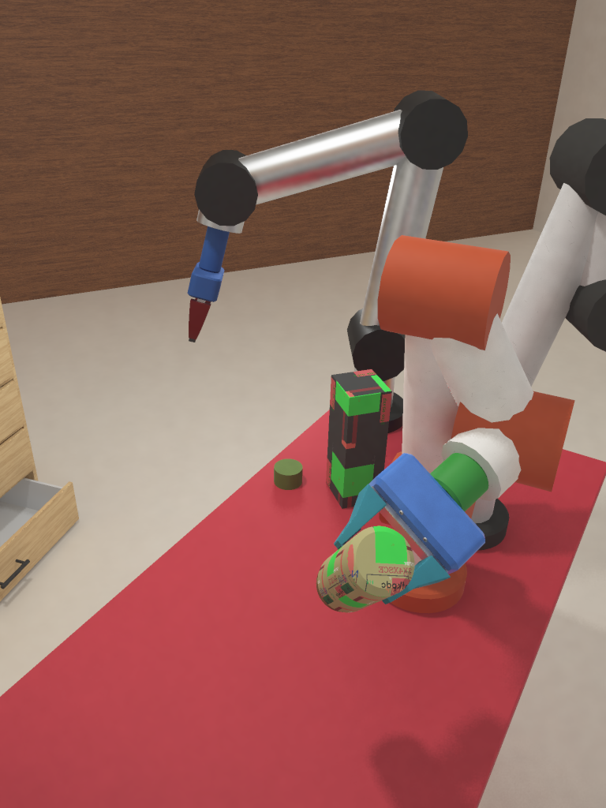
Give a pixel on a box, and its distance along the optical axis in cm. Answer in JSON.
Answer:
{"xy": [356, 433], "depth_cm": 108.6}

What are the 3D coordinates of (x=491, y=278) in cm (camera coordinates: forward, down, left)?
(65.3, -11.7, -17.7)

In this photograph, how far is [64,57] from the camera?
321.5 centimetres

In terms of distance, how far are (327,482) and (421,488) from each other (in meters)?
0.53

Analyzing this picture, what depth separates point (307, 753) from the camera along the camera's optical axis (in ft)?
2.56

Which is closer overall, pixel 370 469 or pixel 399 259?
pixel 399 259

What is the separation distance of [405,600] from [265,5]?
344.0cm

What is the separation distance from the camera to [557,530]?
112.1 cm

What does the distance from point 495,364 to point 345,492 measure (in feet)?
1.62

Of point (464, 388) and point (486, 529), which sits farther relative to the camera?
point (486, 529)

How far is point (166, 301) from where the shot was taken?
3.69 meters

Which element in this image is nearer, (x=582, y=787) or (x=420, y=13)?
(x=582, y=787)

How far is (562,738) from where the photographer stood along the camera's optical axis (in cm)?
153.9

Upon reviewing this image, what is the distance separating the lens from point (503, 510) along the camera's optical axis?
3.633ft

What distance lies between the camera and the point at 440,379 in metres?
0.75

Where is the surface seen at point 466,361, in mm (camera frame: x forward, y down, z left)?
(699, -42, -165)

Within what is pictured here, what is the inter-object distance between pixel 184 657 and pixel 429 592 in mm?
336

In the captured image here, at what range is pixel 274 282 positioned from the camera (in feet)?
13.03

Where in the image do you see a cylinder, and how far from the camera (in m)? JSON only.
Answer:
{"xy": [288, 474], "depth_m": 1.183}
